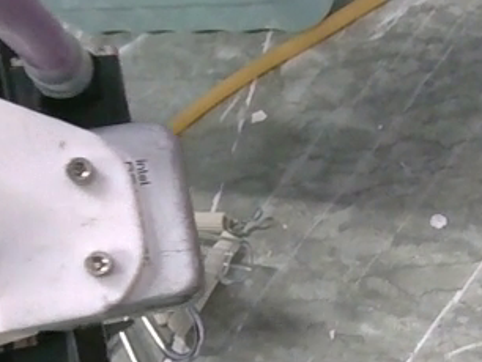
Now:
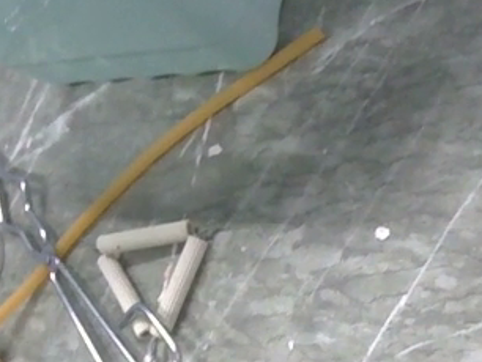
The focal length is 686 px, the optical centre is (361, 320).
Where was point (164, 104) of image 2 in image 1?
[206, 62]
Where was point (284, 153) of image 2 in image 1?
[334, 125]
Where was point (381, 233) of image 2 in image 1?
[438, 222]
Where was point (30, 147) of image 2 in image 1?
hidden
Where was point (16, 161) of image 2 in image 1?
hidden
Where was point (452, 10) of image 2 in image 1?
out of view
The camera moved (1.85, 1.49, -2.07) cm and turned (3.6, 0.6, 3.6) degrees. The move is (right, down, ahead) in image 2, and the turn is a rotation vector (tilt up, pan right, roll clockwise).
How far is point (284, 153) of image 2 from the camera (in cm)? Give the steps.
Match in image 1: (334, 125)
Lens distortion: small
Without the rotation = (334, 125) rotated by (-3.6, -0.6, -3.6) degrees = (317, 173)
Parallax in x = 317 - 284 = 33 px
Pixels from centre = 317 - 361 = -44 px
Depth = (focal length * move right - pixels from centre * move ahead) / parallax = (686 * 1.85 - (-44) * (-2.07)) / 33 = (1269.1 - 91.08) / 33 = 1178.02 / 33 = 35.7 cm
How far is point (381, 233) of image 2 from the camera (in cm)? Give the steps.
Match in image 1: (438, 222)
Lens distortion: small
Without the rotation = (438, 222) rotated by (-3.6, -0.6, -3.6) degrees = (425, 261)
Parallax in x = 425 - 381 = 44 px
Pixels from centre = 425 - 361 = 64 px
Depth = (focal length * move right - pixels from centre * move ahead) / parallax = (686 * 1.85 - 64 * (-2.07)) / 44 = (1269.1 - (-132.48)) / 44 = 1401.58 / 44 = 31.9 cm
